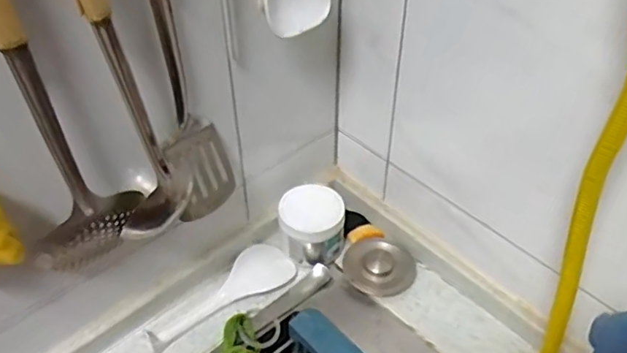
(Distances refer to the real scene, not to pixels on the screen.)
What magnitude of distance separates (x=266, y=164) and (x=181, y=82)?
0.209m

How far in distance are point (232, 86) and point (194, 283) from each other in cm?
24.9

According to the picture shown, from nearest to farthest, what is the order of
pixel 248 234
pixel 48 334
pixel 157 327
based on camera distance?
pixel 48 334
pixel 157 327
pixel 248 234

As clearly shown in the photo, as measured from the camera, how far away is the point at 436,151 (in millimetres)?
655

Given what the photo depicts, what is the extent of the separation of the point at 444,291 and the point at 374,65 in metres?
0.277

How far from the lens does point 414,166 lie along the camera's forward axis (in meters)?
0.672

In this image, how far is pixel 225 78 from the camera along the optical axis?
1.831 feet

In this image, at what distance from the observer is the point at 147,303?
63.8 centimetres

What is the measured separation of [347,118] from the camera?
2.352 feet

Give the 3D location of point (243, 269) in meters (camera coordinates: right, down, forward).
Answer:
(-0.086, 0.113, 0.687)

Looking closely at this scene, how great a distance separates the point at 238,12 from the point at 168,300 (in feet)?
1.120

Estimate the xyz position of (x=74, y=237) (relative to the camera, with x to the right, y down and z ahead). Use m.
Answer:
(-0.202, 0.052, 0.466)

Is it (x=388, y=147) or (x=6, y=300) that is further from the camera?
(x=388, y=147)

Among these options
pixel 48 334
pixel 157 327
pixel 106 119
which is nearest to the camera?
pixel 106 119

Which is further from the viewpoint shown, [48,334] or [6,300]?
[48,334]

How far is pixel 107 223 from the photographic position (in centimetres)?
47.5

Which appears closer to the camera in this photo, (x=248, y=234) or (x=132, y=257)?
(x=132, y=257)

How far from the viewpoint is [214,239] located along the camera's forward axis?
0.684m

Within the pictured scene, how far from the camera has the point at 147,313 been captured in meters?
0.638

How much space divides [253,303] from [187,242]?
0.107 metres

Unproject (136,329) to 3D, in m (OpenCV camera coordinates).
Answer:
(-0.201, 0.173, 0.631)

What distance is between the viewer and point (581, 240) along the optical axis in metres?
0.462

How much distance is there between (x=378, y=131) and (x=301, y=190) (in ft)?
0.388
